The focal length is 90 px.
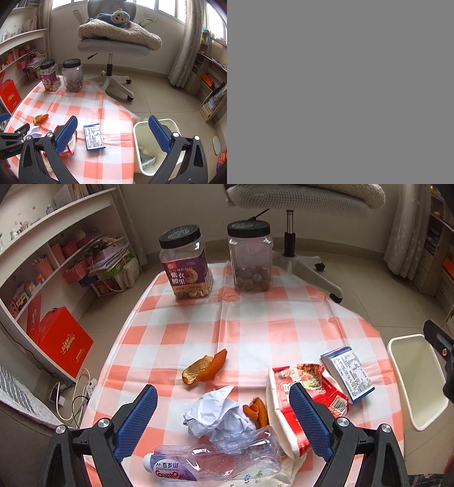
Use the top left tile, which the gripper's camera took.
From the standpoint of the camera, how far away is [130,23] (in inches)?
17.57

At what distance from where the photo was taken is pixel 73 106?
361mm

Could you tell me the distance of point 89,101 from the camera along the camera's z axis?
39.6 cm

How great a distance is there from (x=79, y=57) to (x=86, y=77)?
0.368 m

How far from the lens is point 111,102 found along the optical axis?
1.358ft

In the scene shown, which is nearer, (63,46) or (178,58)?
(178,58)

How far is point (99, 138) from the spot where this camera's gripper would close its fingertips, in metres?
0.161

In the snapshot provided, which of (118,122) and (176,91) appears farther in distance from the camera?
(176,91)

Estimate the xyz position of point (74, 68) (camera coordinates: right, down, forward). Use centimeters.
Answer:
(-17.8, -11.3, 36.2)

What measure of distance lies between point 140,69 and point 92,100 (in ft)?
3.573

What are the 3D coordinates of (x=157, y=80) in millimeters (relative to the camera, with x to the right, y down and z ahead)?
(681, -189, 1238)

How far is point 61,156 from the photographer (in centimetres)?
18.3

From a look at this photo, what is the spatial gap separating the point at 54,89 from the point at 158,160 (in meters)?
0.738

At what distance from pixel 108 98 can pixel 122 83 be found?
641 millimetres

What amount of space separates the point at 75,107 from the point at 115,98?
508mm

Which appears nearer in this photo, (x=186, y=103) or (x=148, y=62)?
(x=186, y=103)

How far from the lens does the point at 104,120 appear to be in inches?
12.80

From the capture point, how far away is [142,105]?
78.8 cm

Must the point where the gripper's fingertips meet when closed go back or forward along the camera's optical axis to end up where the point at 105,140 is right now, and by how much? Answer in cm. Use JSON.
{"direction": "forward", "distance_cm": 12.9}

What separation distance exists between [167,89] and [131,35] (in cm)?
98.6

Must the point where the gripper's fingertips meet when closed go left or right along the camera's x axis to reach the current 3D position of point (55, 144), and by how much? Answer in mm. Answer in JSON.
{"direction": "left", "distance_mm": 54}

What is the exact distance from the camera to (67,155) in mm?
181

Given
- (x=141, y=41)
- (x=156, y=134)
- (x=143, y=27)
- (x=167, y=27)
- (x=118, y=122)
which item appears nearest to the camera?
(x=156, y=134)

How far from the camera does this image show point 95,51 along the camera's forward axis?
42.5 cm

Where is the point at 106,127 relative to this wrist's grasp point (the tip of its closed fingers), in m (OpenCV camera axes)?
(-0.026, 0.090, 0.173)

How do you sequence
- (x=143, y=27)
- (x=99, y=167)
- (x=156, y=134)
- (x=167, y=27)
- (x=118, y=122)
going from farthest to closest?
(x=167, y=27) > (x=143, y=27) > (x=118, y=122) > (x=99, y=167) > (x=156, y=134)

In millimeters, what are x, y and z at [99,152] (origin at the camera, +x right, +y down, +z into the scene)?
(-42, 187, 224)
